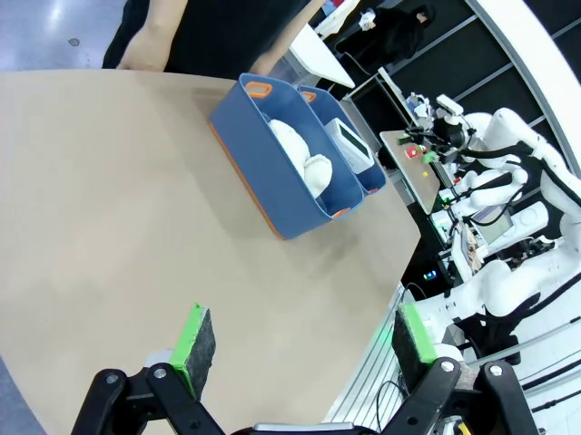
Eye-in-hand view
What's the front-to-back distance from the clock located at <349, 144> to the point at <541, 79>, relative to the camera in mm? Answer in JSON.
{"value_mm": 2279}
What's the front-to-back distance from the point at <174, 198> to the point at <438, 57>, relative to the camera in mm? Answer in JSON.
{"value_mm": 3431}
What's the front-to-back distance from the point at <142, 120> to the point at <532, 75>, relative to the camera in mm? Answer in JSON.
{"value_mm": 2630}
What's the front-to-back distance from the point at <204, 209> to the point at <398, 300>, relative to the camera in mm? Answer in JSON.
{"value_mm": 668}
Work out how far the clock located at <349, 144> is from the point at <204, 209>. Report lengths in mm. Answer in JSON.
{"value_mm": 383}
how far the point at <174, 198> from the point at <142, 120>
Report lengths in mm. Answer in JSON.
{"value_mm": 130}
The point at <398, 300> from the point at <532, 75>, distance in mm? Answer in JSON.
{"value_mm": 3934}
